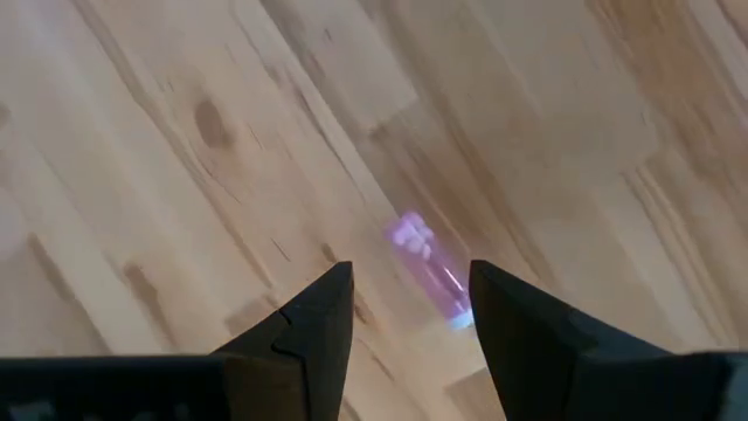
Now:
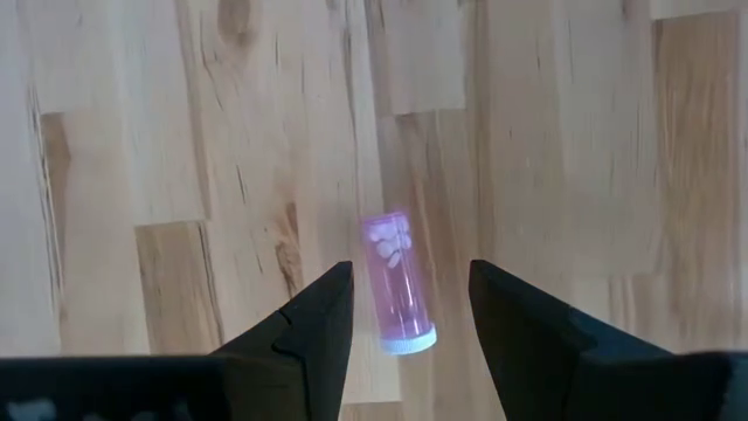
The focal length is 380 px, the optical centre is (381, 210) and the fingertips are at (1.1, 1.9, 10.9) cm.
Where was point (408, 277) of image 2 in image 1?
[445, 260]
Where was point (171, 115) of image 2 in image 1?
[206, 225]
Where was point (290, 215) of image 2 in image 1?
[328, 255]
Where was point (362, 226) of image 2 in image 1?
[387, 236]
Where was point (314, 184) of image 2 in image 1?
[335, 220]
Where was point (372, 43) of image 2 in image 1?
[322, 91]
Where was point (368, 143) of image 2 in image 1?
[358, 167]
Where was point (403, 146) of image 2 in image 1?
[387, 155]
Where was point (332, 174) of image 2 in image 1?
[343, 205]
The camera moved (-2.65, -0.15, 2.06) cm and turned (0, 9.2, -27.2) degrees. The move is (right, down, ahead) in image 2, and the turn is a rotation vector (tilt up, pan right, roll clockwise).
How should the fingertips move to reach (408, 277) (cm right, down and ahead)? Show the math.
Match in image 1: (445, 260)
Lens distortion: small
With the camera's turn undone = (445, 260) rotated by (0, -9.2, 27.2) degrees = (356, 269)
Parallax in x = 356 - 408 = -52 px
Pixels from centre = 356 - 381 = -25 px
Depth = (focal length * move right - pixels from centre * move ahead) / parallax = (380 * (-2.65) - (-25) * 2.06) / (-52) = (-1007 - (-51.5)) / (-52) = -955.5 / (-52) = 18.4 cm
Right of the camera = (x - centre x) * depth / focal length = (408 - 381) * 18.4 / 380 = 1.3 cm
Down from the camera = (y - centre y) * depth / focal length = (277 - 210) * 18.4 / 380 = 3.2 cm
Offset = (right, down, depth) - fingertips = (1.3, 3.2, 18.4) - (1.1, 1.9, 10.9) = (0.2, 1.3, 7.5) cm
Would the fingertips close on that exact spot? no
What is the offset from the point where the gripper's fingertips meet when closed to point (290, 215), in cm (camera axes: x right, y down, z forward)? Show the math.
Match in image 1: (328, 255)
Lens distortion: small
With the camera's turn undone = (328, 255) rotated by (0, -9.2, 27.2) degrees = (251, 212)
Parallax in x = 251 - 290 = -39 px
Pixels from centre = 251 - 381 = -130 px
Depth = (focal length * move right - pixels from centre * move ahead) / parallax = (380 * (-2.65) - (-130) * 2.06) / (-39) = (-1007 - (-267.8)) / (-39) = -739.2 / (-39) = 19.0 cm
Right of the camera = (x - centre x) * depth / focal length = (290 - 381) * 19.0 / 380 = -4.5 cm
Down from the camera = (y - centre y) * depth / focal length = (215 - 210) * 19.0 / 380 = 0.2 cm
Offset = (right, down, depth) - fingertips = (-4.5, 0.2, 19.0) - (1.1, 1.9, 10.9) = (-5.6, -1.7, 8.1) cm
Would the fingertips close on that exact spot? no
